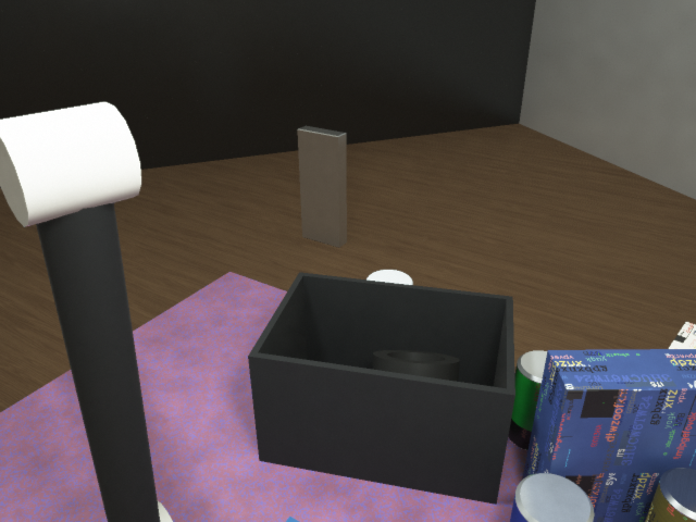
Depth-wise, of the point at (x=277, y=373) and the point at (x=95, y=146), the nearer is the point at (x=95, y=146).
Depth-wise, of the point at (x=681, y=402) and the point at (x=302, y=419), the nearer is the point at (x=681, y=402).
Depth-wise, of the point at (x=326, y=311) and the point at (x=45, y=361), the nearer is the point at (x=326, y=311).
